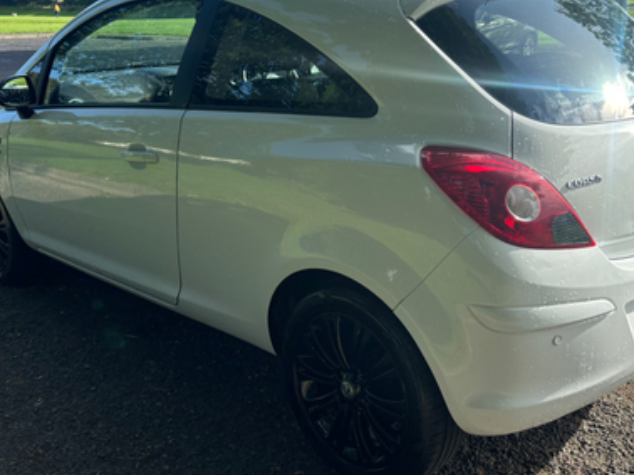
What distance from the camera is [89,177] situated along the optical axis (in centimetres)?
353

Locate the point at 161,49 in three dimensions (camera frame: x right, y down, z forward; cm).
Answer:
(-71, -87, 345)

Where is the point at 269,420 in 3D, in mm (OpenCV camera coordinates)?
(-196, 758, 3131)

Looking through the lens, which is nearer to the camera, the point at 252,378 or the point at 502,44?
the point at 502,44

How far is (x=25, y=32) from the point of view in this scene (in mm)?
34756

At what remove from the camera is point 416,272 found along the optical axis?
2.24 meters

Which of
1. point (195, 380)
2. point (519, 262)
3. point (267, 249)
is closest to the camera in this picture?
point (519, 262)

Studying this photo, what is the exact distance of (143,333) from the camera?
13.0ft

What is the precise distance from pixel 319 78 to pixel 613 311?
1.25 meters

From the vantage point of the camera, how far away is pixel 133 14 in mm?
3598

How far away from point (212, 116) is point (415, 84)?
2.99ft

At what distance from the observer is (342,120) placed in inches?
97.8

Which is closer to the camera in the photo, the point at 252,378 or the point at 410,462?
the point at 410,462

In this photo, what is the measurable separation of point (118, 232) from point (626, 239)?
218 centimetres

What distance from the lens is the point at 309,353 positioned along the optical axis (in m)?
2.71

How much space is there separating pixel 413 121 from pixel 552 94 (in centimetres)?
48

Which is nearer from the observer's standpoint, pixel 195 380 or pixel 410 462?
pixel 410 462

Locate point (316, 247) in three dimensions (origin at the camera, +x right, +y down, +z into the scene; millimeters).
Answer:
(-1, 33, 2497)

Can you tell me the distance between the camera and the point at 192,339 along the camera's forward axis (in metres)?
3.88

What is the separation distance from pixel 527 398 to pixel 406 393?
15.0 inches

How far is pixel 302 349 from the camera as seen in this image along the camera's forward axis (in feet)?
8.95

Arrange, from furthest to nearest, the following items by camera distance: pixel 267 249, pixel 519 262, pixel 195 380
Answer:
pixel 195 380 → pixel 267 249 → pixel 519 262

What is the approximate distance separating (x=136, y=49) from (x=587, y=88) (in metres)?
2.25
